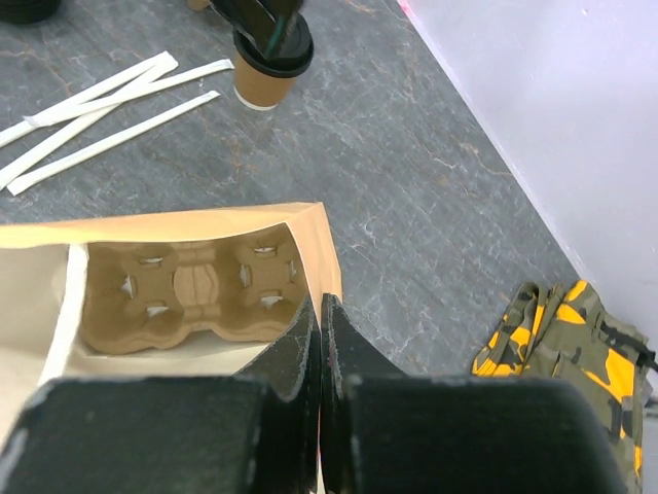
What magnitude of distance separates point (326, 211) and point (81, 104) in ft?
0.961

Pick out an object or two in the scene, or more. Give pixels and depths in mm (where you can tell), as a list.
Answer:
- coffee [261,82]: 447 mm
- moulded cup carrier [195,288]

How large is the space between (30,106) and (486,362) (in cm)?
60.6

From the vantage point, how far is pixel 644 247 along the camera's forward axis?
0.569m

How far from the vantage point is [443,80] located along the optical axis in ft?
2.152

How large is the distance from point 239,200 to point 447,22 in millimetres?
452

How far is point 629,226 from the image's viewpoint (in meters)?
0.571

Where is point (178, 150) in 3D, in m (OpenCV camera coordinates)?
(-0.169, -0.110, 0.454)

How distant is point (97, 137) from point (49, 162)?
0.052 meters

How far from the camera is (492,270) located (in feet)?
1.922

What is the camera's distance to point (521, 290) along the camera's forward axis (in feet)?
1.944

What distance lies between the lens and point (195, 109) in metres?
0.476

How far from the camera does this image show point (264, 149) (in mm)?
497

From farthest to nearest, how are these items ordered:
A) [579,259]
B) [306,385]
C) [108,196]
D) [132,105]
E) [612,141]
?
[579,259]
[612,141]
[132,105]
[108,196]
[306,385]

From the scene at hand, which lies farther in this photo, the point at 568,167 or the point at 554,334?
the point at 568,167

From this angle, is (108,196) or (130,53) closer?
(108,196)

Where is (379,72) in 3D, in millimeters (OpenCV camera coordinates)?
(80, -266, 606)

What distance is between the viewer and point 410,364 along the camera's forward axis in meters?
0.494
